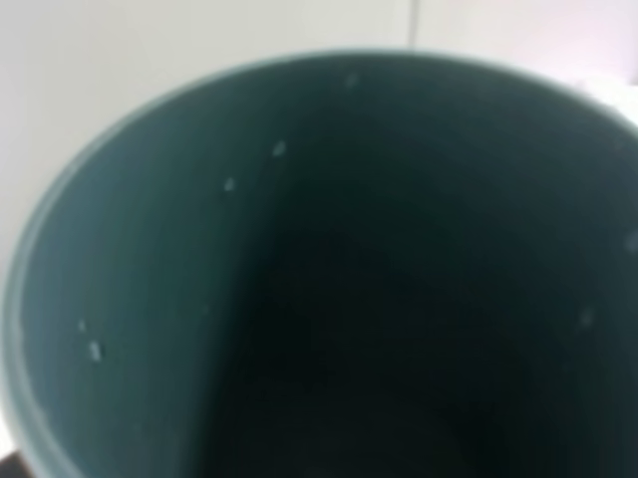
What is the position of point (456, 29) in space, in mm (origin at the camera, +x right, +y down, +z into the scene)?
(140, -229, 651)

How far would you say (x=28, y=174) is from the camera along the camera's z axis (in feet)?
1.375

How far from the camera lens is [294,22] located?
1.668 feet

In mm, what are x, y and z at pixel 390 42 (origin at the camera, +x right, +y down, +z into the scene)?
(64, -198, 598)

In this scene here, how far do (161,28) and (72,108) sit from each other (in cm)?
8.4

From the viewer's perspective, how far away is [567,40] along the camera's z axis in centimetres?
70.3

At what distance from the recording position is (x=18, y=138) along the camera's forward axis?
404mm

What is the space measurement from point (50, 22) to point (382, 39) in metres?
0.316

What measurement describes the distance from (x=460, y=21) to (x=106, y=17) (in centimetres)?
39.0

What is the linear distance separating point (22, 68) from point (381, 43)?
1.096 feet

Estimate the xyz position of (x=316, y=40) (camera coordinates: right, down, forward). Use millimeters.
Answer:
(-7, -178, 534)

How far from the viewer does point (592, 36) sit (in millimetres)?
708

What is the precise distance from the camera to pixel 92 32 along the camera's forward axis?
0.398m

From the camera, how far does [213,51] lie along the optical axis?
47.1 cm

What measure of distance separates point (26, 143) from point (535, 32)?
1.788 feet

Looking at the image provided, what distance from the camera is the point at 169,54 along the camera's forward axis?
0.447 metres

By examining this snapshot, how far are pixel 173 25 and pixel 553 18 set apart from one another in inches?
17.41

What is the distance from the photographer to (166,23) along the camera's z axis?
0.433 meters
